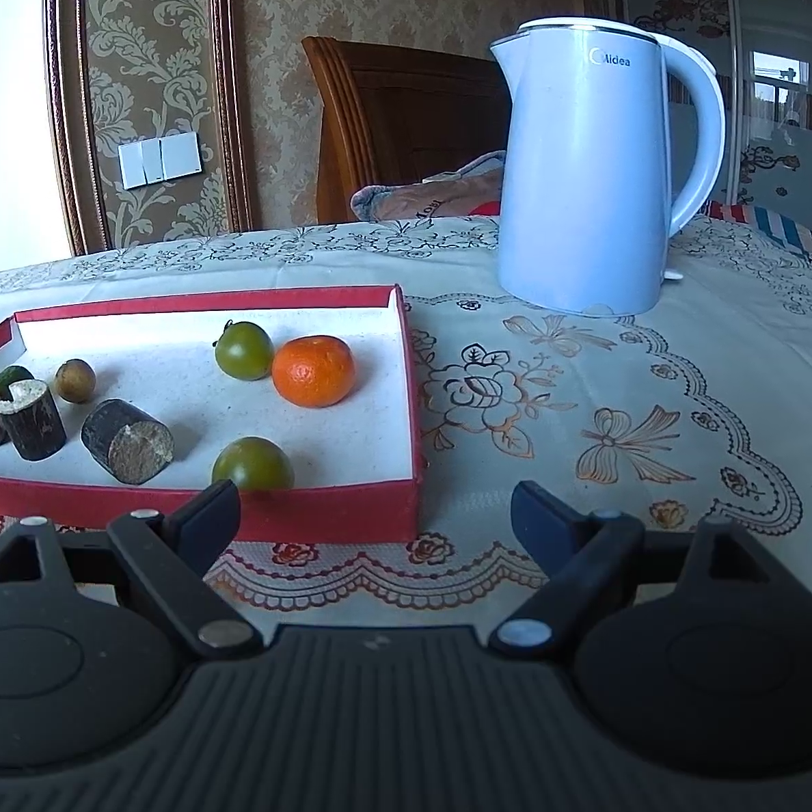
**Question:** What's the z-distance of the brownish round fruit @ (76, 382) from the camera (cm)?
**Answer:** 27.4

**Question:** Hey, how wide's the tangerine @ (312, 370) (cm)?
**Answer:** 4.3

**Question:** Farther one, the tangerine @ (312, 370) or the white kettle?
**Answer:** white kettle

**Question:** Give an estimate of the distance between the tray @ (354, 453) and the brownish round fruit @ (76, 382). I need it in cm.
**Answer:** 17.9

